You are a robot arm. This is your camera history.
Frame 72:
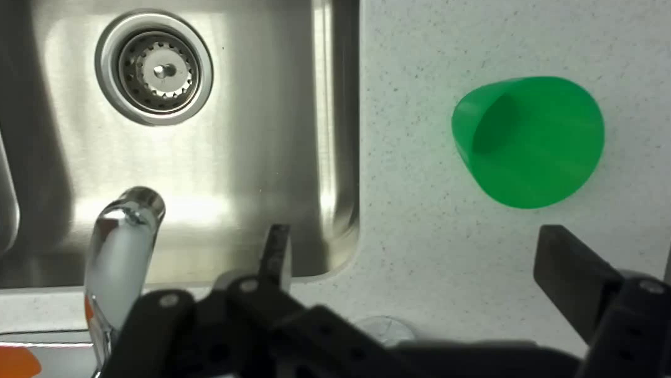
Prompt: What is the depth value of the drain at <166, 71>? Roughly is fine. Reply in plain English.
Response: The range from the camera to the drain at <166, 71> is 486 mm.

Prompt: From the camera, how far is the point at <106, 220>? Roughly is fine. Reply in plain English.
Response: The point at <106, 220> lies at roughly 195 mm from the camera.

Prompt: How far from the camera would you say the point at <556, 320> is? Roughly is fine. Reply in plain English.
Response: The estimated depth of the point at <556, 320> from the camera is 391 mm.

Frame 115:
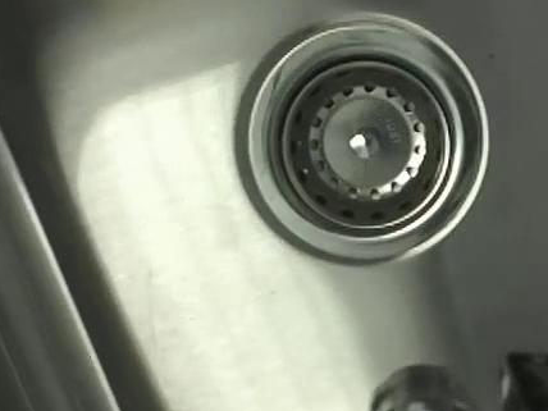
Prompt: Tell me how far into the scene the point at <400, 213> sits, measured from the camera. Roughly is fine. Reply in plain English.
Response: From the viewpoint of this photo, the point at <400, 213> is 477 mm away.

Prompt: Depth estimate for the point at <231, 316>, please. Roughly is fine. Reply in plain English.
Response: The range from the camera to the point at <231, 316> is 487 mm.

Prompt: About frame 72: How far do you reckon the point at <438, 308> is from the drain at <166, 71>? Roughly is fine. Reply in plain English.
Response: Going straight from the point at <438, 308> to the drain at <166, 71> covers 366 mm.

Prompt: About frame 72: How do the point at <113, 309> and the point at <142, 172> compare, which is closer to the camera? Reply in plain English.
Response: Of the point at <142, 172> and the point at <113, 309>, the one nearer the lens is the point at <113, 309>.

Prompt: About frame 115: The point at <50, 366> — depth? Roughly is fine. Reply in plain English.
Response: Seen from the camera, the point at <50, 366> lies at a depth of 470 mm.

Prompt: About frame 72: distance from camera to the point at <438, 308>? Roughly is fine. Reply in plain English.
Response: The point at <438, 308> has a depth from the camera of 386 mm.

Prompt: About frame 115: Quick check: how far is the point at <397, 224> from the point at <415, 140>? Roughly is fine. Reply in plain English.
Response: A straight line from the point at <397, 224> to the point at <415, 140> would be 43 mm long.

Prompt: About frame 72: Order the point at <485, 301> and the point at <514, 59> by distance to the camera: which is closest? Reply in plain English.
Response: Measured from the camera, the closer of the point at <485, 301> and the point at <514, 59> is the point at <514, 59>.

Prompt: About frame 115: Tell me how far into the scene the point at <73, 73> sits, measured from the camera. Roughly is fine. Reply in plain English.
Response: The scene depth at the point at <73, 73> is 469 mm.

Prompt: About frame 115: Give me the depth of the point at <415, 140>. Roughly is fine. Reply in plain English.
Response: The point at <415, 140> has a depth from the camera of 474 mm.

